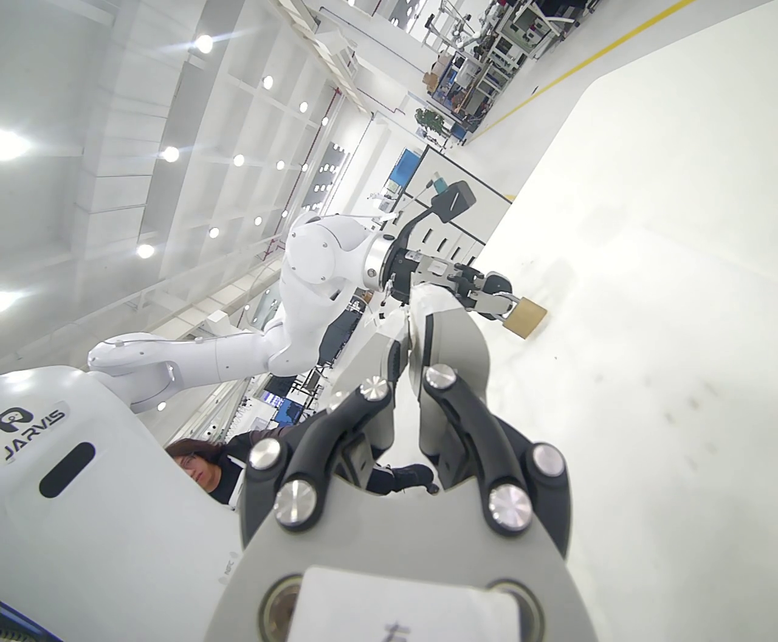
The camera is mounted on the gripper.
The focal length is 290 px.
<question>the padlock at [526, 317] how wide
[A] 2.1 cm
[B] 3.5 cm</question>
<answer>[B]</answer>
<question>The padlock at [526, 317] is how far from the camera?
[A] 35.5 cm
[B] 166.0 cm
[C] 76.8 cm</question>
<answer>[A]</answer>
